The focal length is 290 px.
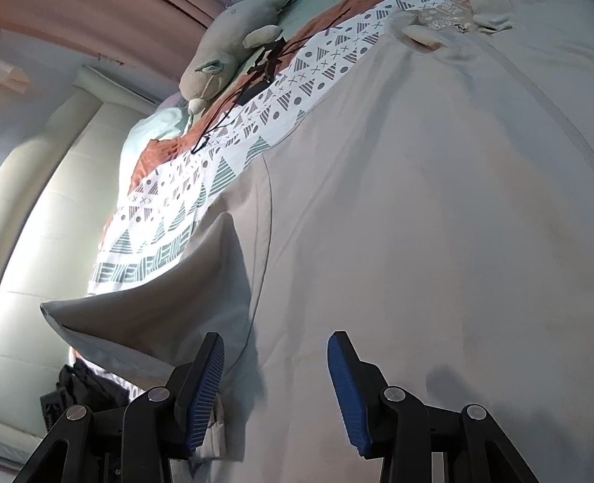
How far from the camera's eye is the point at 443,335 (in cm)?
13.9

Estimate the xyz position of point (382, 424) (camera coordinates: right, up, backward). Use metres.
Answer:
(0.024, -0.049, -0.063)

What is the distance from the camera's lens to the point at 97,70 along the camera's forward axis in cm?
108.8

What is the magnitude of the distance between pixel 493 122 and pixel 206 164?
49.6 centimetres

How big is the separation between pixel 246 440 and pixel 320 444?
0.237ft

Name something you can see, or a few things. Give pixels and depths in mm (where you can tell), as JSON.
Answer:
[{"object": "cream padded headboard", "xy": [13, 249]}, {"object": "plush toy", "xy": [233, 44], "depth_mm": 795}, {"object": "black cable", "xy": [251, 81]}, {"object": "large beige jacket", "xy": [433, 226], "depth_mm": 174}]

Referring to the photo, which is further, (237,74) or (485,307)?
(237,74)

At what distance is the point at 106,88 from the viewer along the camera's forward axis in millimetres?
1127

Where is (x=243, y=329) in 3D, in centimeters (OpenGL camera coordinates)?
(-4.8, -8.0, -24.9)

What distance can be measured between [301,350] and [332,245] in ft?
0.280

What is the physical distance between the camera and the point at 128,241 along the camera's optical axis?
0.644 meters

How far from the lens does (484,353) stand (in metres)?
0.119

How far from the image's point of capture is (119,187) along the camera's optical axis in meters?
1.011

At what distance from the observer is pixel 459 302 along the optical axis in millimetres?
142

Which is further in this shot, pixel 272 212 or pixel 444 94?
pixel 272 212

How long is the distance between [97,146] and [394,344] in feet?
4.506

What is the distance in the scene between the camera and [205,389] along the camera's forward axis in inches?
3.38

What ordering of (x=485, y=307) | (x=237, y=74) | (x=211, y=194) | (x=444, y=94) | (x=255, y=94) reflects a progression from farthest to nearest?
(x=237, y=74)
(x=255, y=94)
(x=211, y=194)
(x=444, y=94)
(x=485, y=307)
